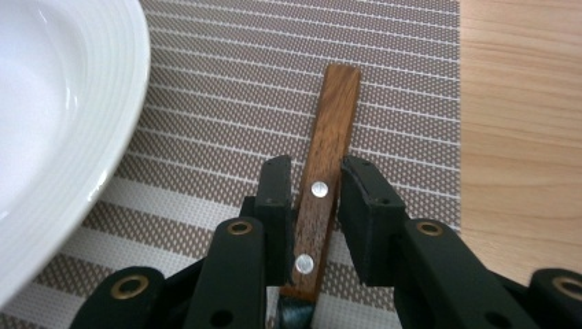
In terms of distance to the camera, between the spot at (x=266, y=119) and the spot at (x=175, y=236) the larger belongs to the spot at (x=266, y=119).
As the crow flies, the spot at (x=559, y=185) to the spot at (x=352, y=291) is 9.3 centimeters.
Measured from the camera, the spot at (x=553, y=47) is 15.0 centimeters away.
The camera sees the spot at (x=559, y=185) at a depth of 11.7 centimeters.
